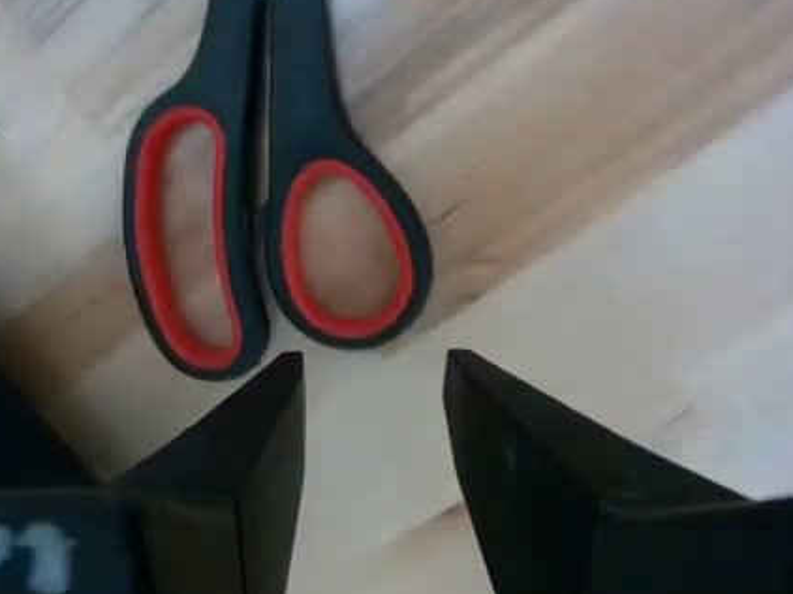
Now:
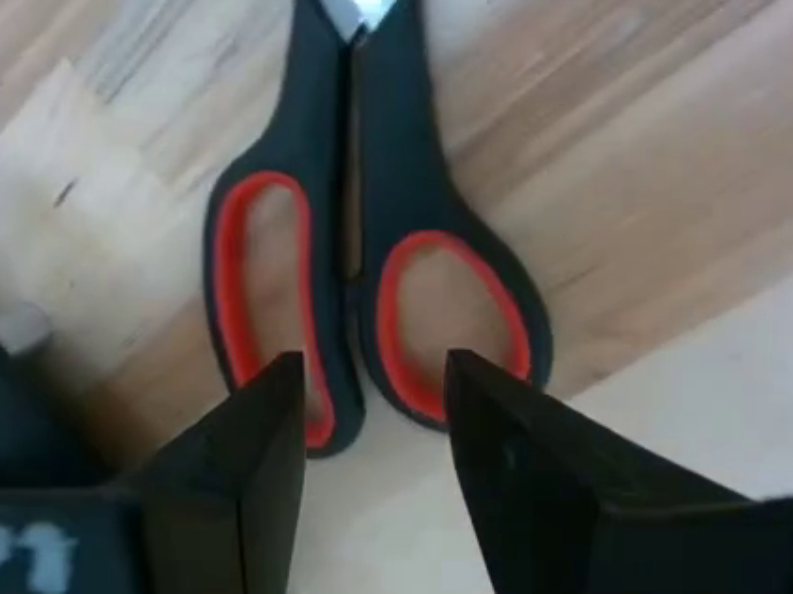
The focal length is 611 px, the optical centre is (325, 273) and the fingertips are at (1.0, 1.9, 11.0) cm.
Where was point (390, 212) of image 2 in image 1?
[295, 148]
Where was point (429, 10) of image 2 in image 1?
out of view
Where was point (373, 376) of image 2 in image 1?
[278, 301]
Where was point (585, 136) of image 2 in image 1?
[457, 89]
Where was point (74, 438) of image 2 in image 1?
out of view
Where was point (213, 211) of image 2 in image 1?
[135, 146]
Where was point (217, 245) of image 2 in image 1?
[137, 179]
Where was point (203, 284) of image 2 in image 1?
[122, 218]
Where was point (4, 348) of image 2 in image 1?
out of view
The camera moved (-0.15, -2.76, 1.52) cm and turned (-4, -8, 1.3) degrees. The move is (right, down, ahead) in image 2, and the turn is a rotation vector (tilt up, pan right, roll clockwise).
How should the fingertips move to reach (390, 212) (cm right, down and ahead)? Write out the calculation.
In image 1: (295, 148)
Lens distortion: small
Corrected for the turn = (295, 148) rotated by (4, 8, -1.3) degrees = (377, 102)
Disparity in y = 102 - 212 = -110 px
Pixels from centre = 102 - 273 = -171 px
Depth = (focal length * move down - pixels from centre * move ahead) / disparity = (611 * (-2.76) - (-171) * 1.52) / (-110) = (-1686.36 - (-259.92)) / (-110) = -1426.44 / (-110) = 13.0 cm
Right of the camera = (x - centre x) * depth / focal length = (390 - 325) * 13.0 / 611 = 1.4 cm
Down from the camera = (y - centre y) * depth / focal length = (212 - 273) * 13.0 / 611 = -1.3 cm
Offset = (right, down, depth) - fingertips = (1.4, -1.3, 13.0) - (1.0, 1.9, 11.0) = (0.4, -3.2, 2.0) cm
Between the fingers? no
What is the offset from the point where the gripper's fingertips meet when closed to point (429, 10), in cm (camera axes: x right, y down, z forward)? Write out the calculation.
In image 1: out of view, so can't triangulate
Estimated depth ~ 12.0 cm
Right of the camera = (x - centre x) * depth / focal length = (429 - 325) * 12.0 / 611 = 2.0 cm
Down from the camera = (y - centre y) * depth / focal length = (10 - 273) * 12.0 / 611 = -5.2 cm
Offset = (right, down, depth) - fingertips = (2.0, -5.2, 12.0) - (1.0, 1.9, 11.0) = (1.0, -7.1, 1.0) cm
Between the fingers? no
